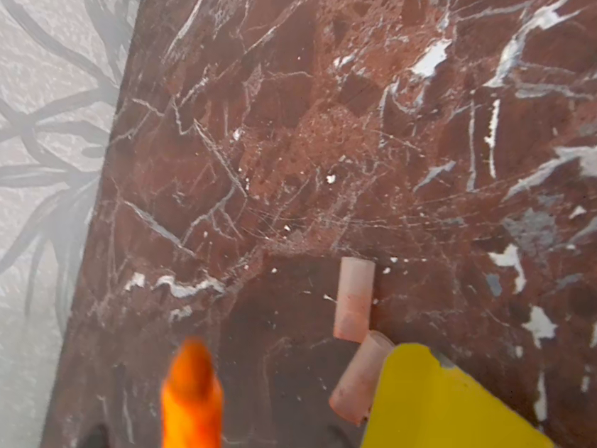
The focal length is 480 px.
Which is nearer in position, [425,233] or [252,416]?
[425,233]

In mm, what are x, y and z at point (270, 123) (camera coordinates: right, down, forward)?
(-22, -68, 344)

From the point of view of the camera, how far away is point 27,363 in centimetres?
63.7

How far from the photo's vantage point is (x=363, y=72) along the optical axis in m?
0.283

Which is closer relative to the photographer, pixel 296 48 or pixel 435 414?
pixel 435 414

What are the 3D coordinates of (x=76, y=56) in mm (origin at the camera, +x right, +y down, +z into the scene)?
(-364, -256, 711)

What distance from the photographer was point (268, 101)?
0.355 m

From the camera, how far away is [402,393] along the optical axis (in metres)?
0.195

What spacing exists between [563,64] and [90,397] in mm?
488

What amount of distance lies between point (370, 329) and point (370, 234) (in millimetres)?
43

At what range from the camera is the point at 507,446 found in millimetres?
167

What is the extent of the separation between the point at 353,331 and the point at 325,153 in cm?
10.4

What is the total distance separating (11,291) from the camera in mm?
629

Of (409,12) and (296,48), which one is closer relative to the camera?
(409,12)

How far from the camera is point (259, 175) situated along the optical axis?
0.341 m

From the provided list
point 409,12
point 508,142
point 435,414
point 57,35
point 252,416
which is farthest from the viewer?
point 57,35

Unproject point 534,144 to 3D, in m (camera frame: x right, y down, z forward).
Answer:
(0.087, -0.030, 0.202)

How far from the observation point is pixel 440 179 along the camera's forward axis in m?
0.230

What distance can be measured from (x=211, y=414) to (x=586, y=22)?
0.200 m

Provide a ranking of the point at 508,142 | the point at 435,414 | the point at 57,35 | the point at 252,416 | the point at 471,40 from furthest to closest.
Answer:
1. the point at 57,35
2. the point at 252,416
3. the point at 471,40
4. the point at 508,142
5. the point at 435,414

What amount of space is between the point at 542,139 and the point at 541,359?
7.5 cm

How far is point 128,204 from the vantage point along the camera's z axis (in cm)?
53.8

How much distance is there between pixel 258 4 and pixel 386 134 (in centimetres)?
21.0
